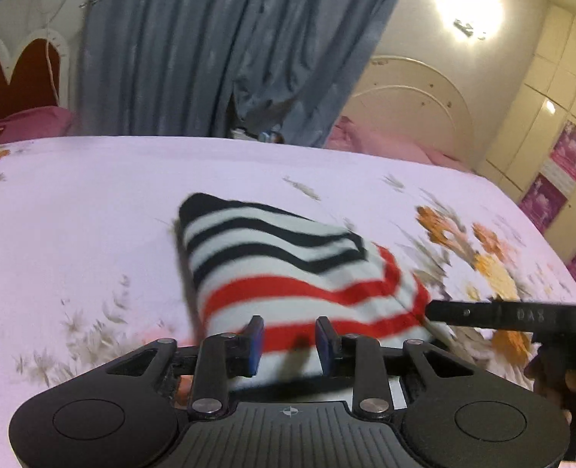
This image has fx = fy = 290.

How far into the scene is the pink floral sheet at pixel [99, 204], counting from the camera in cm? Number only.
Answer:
26.6
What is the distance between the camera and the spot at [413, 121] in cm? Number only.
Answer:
177.9
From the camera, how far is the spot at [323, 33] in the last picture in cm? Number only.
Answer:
111.7
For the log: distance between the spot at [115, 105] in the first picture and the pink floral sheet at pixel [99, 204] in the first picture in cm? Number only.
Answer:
122.0
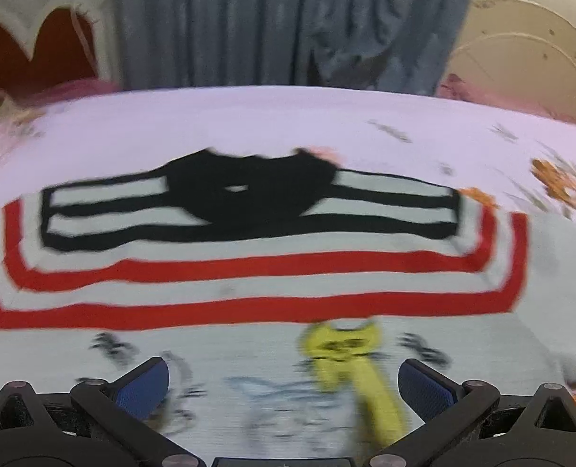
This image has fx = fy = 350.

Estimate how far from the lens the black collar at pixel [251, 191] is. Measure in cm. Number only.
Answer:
29.9
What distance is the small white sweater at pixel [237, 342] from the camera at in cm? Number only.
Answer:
19.8
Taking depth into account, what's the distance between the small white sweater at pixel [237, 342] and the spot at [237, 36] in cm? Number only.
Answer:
141.4
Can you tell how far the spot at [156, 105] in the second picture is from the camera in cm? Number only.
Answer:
43.4
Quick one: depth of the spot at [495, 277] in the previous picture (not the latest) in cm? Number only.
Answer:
39.9
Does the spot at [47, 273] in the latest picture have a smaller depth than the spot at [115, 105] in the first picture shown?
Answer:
yes
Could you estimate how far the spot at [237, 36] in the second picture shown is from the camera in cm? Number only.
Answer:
129.2
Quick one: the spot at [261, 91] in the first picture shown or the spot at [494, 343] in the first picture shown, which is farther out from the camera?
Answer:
spot at [261, 91] in the first picture shown
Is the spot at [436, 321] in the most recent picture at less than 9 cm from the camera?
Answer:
no
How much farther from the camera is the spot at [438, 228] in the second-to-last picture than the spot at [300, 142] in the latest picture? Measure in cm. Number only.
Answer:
8.0
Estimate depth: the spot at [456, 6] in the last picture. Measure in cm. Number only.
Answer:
113.5
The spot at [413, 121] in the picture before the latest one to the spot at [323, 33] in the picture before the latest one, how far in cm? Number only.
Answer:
98.2
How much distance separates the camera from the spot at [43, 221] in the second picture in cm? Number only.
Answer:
25.5
